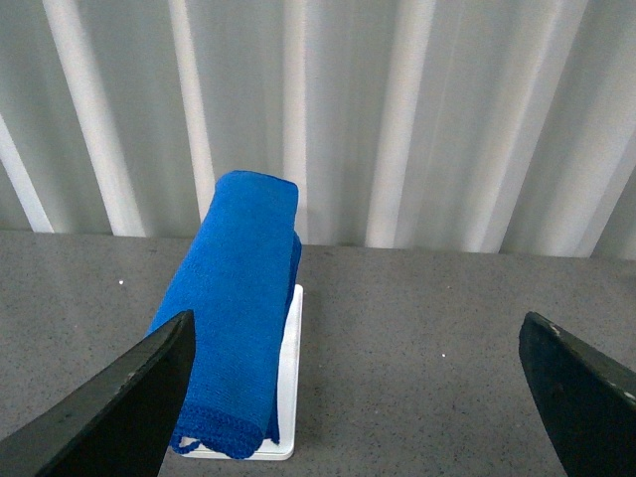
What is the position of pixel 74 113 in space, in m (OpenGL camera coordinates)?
(-0.357, 0.192, -0.576)

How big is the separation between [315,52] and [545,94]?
12.66 inches

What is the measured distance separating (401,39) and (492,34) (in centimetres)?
12.6

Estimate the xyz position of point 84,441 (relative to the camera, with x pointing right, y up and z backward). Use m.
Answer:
(-0.036, -0.030, -0.060)

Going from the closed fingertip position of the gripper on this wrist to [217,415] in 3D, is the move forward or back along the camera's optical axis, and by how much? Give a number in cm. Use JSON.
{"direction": "forward", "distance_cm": 13.9}

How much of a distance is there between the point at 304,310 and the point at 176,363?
45.3 cm

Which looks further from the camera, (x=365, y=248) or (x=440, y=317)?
(x=365, y=248)

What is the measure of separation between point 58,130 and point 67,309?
11.30 inches

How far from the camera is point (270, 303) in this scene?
0.327 m

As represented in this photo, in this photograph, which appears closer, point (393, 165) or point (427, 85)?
point (427, 85)

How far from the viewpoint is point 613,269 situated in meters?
0.659

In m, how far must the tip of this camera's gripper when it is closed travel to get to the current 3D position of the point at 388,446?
0.325

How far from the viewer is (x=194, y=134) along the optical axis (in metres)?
0.570

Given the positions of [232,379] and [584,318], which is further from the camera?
[584,318]

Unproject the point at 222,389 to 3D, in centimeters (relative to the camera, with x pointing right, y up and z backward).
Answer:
(-6.1, -9.2, -25.1)

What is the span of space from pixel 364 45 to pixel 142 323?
466mm

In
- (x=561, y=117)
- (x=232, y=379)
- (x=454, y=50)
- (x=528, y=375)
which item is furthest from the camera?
(x=561, y=117)

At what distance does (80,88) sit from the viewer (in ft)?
1.738

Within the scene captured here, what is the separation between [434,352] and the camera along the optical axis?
0.479m

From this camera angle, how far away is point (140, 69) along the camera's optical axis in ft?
1.830

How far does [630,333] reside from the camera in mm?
524

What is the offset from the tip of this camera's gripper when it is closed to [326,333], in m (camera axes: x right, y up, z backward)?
(0.002, -0.091, -0.399)

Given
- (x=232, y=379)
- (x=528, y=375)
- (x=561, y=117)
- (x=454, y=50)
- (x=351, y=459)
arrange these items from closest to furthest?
(x=528, y=375) → (x=232, y=379) → (x=351, y=459) → (x=454, y=50) → (x=561, y=117)

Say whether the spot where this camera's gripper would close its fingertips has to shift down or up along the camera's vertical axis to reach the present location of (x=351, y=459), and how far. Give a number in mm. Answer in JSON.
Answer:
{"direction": "down", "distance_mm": 176}

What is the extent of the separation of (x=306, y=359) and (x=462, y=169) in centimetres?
39.4

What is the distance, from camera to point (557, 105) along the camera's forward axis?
56.8 centimetres

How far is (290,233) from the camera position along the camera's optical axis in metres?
0.397
